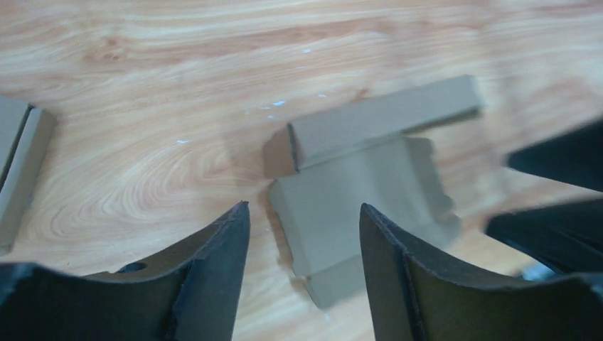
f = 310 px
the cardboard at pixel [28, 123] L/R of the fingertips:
Left
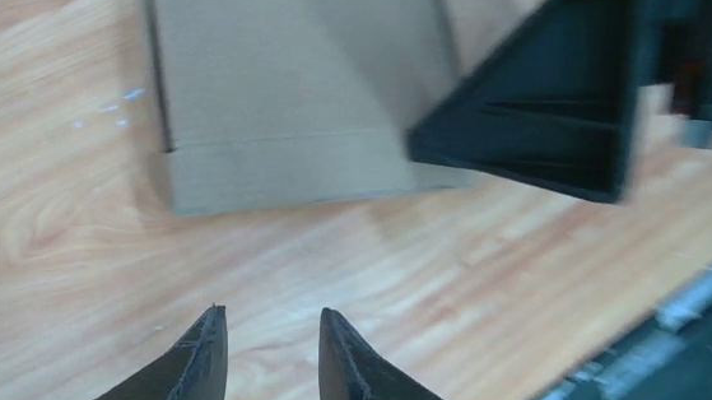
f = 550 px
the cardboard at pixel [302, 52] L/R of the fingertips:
Right
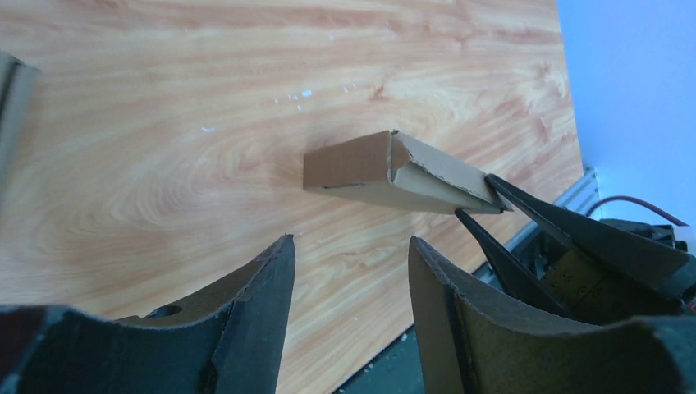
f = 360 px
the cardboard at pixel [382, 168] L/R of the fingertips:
Right
